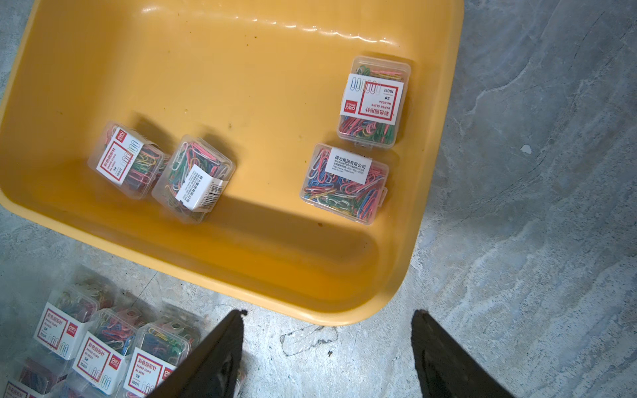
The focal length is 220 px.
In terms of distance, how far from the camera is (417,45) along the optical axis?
203mm

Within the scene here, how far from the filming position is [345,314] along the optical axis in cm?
13.8

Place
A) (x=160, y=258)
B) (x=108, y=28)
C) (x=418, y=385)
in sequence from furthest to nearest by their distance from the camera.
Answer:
(x=108, y=28) → (x=418, y=385) → (x=160, y=258)

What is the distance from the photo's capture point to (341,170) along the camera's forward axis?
7.53 inches

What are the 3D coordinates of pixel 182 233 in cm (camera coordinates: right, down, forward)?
(-13.2, 3.2, 20.9)

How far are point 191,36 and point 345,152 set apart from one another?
0.723 ft

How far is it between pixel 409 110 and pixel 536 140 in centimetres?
11.5

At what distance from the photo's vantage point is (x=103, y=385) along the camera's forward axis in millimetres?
207

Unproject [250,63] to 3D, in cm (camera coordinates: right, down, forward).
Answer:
(-7.8, -13.2, 23.8)

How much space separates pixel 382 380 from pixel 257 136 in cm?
24.4

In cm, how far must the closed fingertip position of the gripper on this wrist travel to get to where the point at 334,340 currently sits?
13.5

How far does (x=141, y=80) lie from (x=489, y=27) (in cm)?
36.7

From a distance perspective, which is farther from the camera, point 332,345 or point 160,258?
point 332,345

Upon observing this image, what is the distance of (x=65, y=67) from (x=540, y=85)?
0.461m

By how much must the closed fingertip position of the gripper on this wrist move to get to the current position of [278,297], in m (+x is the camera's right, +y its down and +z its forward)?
(-0.031, 0.011, 0.052)

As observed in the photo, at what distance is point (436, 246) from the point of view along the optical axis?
0.665 ft

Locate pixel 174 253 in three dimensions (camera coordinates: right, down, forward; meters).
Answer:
(-0.116, 0.041, 0.172)

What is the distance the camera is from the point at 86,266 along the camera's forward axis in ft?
0.804

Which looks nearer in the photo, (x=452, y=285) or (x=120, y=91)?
(x=452, y=285)

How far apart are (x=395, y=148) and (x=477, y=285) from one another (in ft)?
0.436

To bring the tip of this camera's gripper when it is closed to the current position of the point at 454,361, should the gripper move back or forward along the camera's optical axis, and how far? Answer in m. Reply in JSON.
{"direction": "back", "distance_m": 0.028}

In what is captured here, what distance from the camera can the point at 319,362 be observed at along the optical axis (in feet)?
0.681

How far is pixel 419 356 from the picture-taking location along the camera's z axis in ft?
0.294

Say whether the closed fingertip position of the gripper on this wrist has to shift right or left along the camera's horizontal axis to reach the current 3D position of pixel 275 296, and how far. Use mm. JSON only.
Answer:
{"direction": "left", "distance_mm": 32}

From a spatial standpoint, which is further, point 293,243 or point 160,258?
point 293,243

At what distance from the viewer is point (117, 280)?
0.786 ft

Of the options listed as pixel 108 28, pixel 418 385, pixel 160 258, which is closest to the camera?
pixel 160 258
